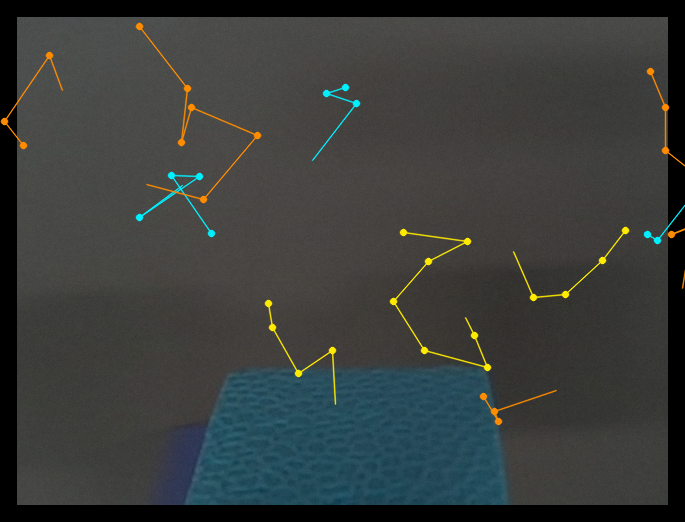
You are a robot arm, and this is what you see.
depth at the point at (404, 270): 0.309 meters
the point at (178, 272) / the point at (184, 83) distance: 0.072 meters
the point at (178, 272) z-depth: 0.308 meters
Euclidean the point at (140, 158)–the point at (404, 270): 0.107 meters
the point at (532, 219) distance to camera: 0.302 meters
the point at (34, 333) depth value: 0.316 meters
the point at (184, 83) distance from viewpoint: 0.283 meters
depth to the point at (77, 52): 0.280 meters
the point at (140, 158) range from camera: 0.292 meters
